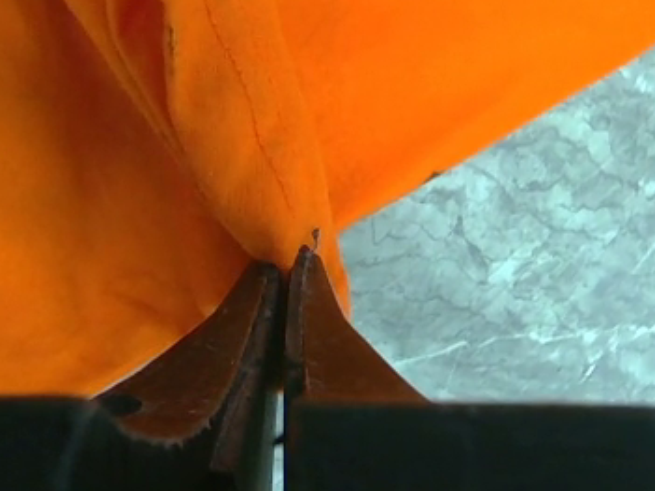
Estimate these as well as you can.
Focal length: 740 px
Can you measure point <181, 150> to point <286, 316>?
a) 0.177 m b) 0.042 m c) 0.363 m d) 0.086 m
b
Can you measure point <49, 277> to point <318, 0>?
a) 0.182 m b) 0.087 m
b
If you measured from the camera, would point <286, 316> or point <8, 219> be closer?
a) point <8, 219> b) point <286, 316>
b
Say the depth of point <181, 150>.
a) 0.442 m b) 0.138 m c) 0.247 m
b
